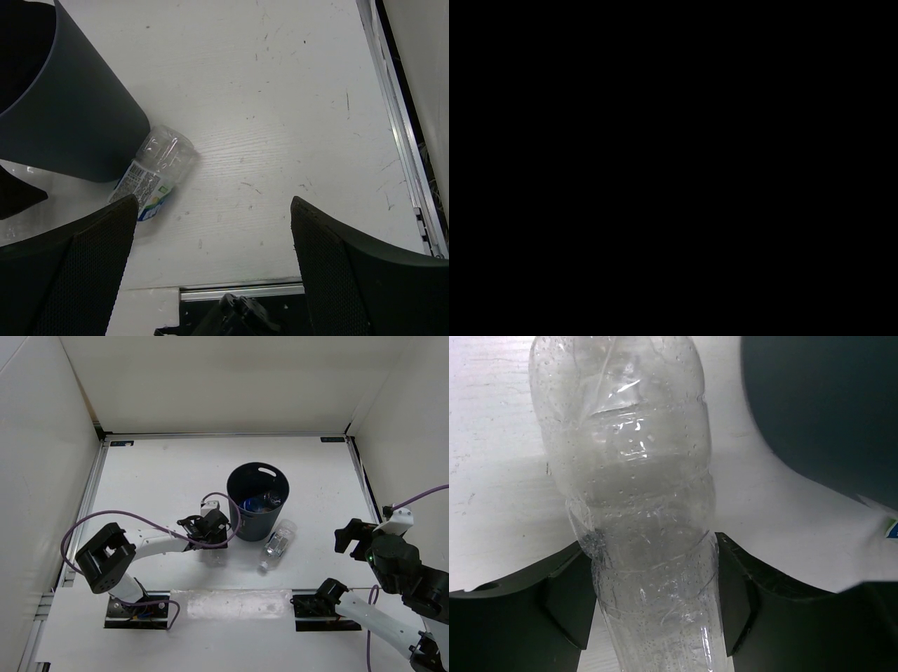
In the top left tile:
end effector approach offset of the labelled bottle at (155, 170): 0.170 meters.
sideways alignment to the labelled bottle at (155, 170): 0.094 meters left.
